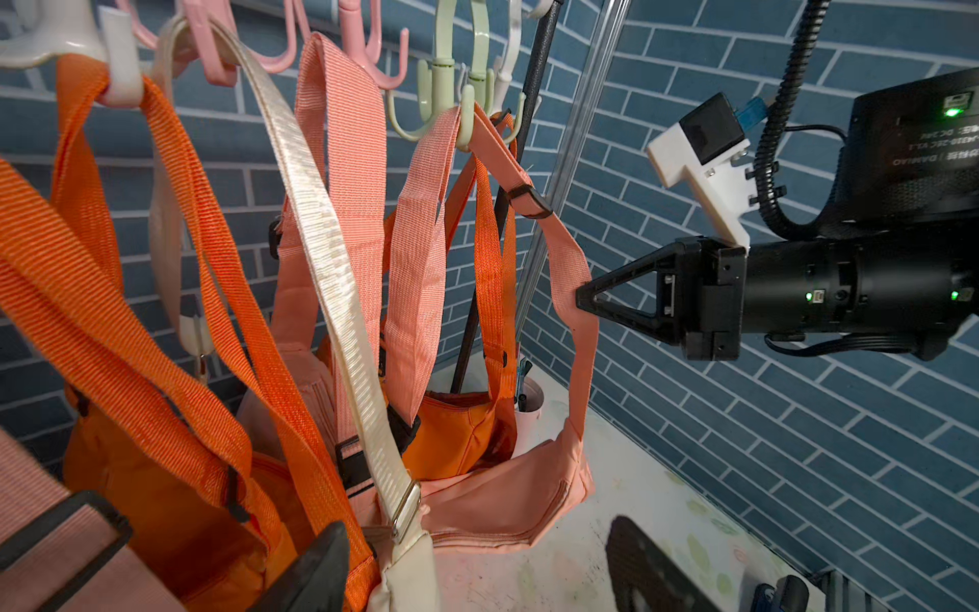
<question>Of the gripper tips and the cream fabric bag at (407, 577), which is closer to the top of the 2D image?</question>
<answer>The gripper tips are closer to the top edge than the cream fabric bag at (407, 577).</answer>
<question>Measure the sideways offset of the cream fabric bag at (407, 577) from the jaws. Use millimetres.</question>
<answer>It's 49 mm to the left.</answer>
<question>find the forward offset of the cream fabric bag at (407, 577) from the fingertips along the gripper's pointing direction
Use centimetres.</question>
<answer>7.6 cm or so.</answer>
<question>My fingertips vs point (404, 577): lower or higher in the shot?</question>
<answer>The fingertips are higher in the shot.</answer>
